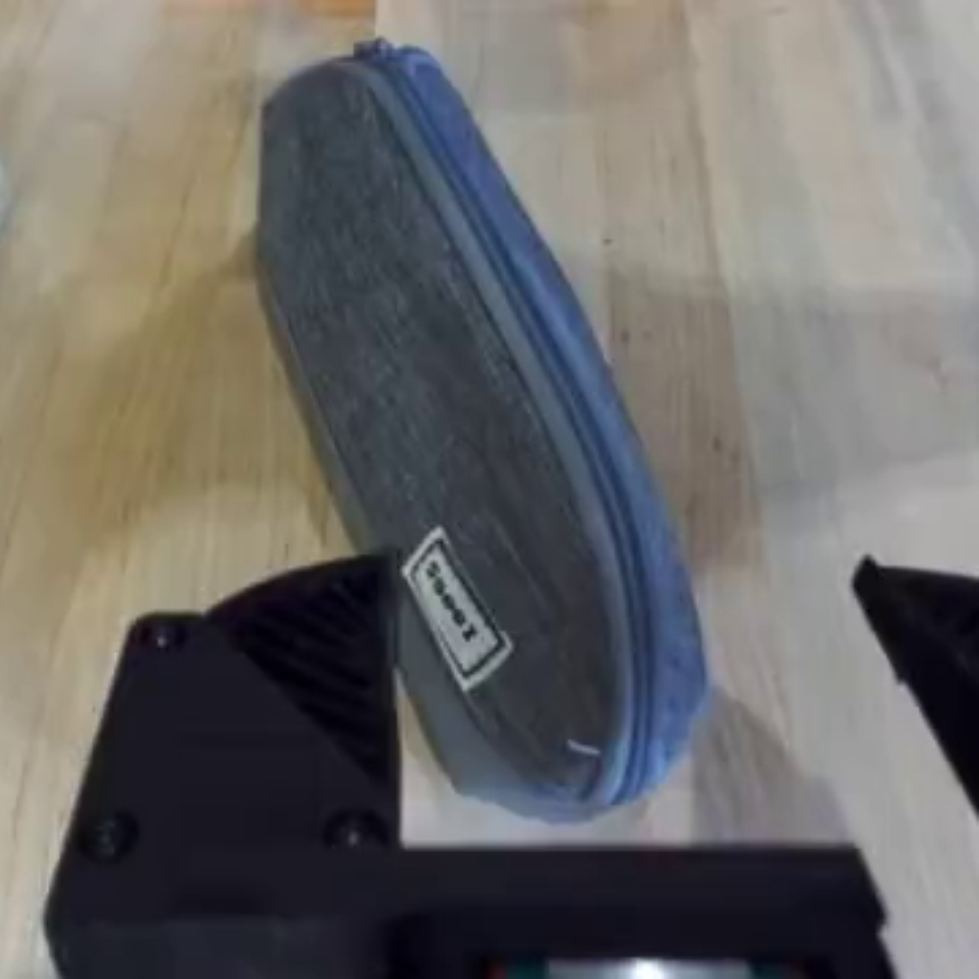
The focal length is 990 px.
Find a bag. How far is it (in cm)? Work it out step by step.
Pixel: (433, 338)
Edge pixels: (334, 61), (611, 802)
Span in the image = sqrt((611 - 334)^2 + (802 - 61)^2) = 791 px
Actual span: about 18.5 cm
Depth = focal length * actual span / span in the image = 990 * 18.5 / 791 = 23.2 cm
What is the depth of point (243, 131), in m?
0.372
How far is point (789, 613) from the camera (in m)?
0.297
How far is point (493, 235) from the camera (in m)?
0.209
